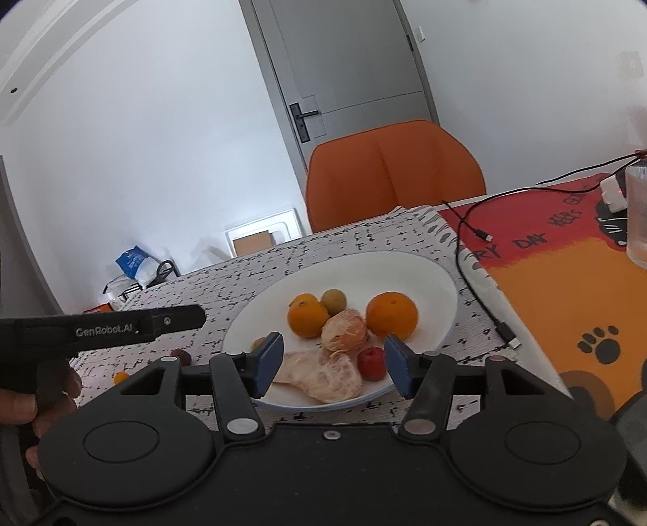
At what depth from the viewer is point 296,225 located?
5.875 feet

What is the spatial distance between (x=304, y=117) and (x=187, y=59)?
0.851 metres

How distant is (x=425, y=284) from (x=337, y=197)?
1.696ft

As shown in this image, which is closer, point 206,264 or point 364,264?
point 364,264

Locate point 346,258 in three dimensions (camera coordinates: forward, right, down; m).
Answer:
(0.336, 0.016, -0.010)

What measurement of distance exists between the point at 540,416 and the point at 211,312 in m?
0.403

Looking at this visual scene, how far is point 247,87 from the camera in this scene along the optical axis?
1454 mm

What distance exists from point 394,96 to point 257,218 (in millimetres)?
1090

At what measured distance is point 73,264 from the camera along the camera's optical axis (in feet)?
6.097

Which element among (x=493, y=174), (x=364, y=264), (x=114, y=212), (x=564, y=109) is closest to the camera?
(x=364, y=264)

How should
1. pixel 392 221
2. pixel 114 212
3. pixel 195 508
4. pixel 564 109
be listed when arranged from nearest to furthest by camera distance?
pixel 195 508 → pixel 392 221 → pixel 564 109 → pixel 114 212

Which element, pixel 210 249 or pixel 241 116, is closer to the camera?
pixel 241 116

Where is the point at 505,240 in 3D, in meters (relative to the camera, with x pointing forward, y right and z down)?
(0.347, 0.226, -0.035)

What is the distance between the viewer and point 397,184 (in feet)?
2.586

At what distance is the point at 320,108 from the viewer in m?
1.516

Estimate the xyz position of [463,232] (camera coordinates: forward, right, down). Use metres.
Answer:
(0.392, 0.182, -0.048)

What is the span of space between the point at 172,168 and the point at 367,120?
122.1 cm

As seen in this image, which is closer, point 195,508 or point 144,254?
point 195,508

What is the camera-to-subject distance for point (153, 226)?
1.792 m

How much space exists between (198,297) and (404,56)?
1.675 m

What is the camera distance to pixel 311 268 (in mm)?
339

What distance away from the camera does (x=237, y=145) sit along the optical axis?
160.2cm

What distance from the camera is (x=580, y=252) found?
0.877 ft
